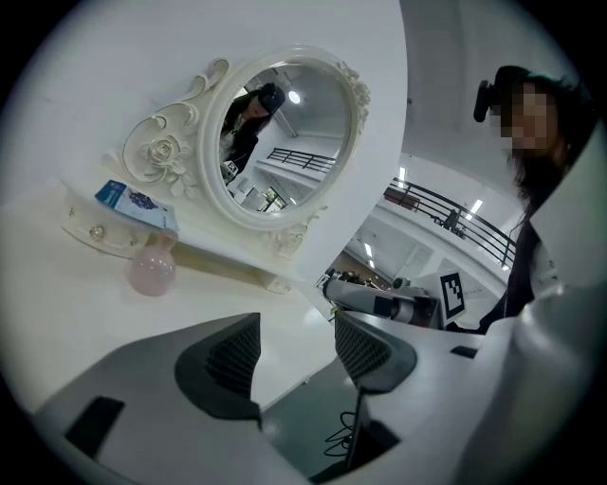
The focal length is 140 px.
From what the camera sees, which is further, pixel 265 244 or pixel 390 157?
pixel 390 157

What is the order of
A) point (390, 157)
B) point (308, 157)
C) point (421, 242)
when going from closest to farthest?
1. point (390, 157)
2. point (421, 242)
3. point (308, 157)

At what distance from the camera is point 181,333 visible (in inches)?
2.29

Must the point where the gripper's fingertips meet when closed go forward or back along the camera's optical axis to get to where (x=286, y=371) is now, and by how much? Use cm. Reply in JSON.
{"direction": "forward", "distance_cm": 11.4}

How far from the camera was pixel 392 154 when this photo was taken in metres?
0.864

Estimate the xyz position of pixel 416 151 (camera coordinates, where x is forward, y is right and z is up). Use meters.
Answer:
(3.232, 3.480, 2.770)

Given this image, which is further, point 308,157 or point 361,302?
point 308,157

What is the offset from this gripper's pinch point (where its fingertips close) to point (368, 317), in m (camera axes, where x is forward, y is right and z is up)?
(-0.017, 0.041, -0.003)

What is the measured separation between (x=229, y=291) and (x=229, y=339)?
0.309 meters

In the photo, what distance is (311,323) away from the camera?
0.492 meters

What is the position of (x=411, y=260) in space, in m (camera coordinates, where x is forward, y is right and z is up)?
(3.221, 2.853, -0.515)

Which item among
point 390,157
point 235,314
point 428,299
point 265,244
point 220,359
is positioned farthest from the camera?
point 390,157

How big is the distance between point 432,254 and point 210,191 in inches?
122.08

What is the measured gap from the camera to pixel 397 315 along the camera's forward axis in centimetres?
12.8

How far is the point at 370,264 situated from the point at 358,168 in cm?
498.9

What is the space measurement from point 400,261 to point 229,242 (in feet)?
15.380

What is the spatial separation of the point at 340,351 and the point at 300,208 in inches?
19.75

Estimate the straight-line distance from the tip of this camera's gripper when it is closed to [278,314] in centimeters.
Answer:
34.8

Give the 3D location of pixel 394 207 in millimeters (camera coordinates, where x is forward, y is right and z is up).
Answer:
(2748, 1977, 730)

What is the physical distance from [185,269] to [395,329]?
38.0cm

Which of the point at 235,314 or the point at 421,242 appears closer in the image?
the point at 235,314

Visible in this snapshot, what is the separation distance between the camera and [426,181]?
11.998ft

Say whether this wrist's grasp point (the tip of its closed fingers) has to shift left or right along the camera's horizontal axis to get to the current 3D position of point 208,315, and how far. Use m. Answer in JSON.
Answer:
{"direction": "left", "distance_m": 0.185}

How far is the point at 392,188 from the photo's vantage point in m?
3.241

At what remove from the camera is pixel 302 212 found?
551 millimetres

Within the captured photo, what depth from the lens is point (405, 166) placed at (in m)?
3.935

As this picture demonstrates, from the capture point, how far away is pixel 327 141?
5.021 metres
